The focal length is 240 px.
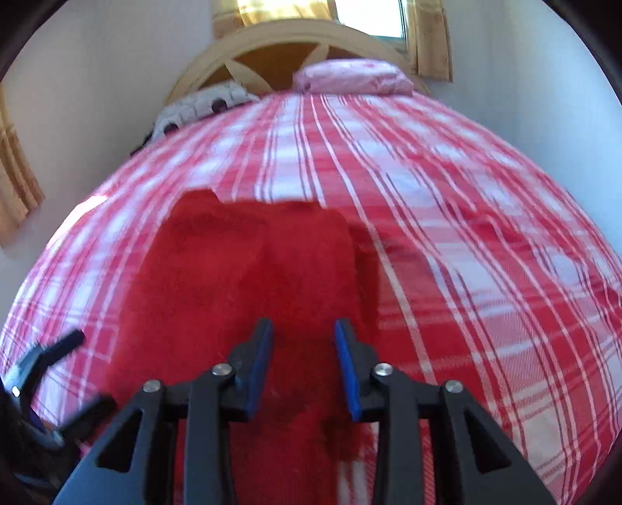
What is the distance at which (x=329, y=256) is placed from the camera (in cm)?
14.6

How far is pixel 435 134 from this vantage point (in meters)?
0.446

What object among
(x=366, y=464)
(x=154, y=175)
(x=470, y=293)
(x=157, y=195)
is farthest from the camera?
(x=154, y=175)

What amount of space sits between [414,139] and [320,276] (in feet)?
1.515

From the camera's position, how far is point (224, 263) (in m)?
0.151

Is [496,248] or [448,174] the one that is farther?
[448,174]

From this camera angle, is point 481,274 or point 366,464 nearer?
point 366,464

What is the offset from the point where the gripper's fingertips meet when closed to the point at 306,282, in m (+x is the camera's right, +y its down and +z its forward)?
(0.000, -0.026, 0.006)

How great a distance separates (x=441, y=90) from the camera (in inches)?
44.82

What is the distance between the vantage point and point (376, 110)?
63.0 cm

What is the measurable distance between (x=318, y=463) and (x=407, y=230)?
226 millimetres

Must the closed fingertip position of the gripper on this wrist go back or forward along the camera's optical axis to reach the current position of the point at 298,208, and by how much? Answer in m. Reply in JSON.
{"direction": "forward", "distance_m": 0.056}

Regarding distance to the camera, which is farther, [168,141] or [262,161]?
[168,141]

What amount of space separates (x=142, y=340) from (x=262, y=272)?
0.088m

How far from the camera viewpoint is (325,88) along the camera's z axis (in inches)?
33.69

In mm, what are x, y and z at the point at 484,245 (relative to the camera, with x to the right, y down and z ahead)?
(197, -21, 204)

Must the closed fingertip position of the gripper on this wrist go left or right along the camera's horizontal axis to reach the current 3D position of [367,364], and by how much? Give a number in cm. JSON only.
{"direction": "right", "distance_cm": 2.3}

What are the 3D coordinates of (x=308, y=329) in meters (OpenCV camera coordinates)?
(0.002, 0.033, 0.118)

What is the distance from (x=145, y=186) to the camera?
1.475 ft

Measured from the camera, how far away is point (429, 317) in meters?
0.160

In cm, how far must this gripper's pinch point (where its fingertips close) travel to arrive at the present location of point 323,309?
1.7

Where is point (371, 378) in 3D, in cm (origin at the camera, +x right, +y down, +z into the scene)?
(2.3, 3.9, 7.3)

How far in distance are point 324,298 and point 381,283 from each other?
0.267 feet

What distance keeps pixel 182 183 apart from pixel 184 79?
1.460m

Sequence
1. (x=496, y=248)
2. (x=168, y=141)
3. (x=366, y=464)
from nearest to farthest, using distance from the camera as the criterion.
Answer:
(x=366, y=464) < (x=496, y=248) < (x=168, y=141)

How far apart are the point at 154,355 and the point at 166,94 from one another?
1.915 m

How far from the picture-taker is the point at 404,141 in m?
0.411
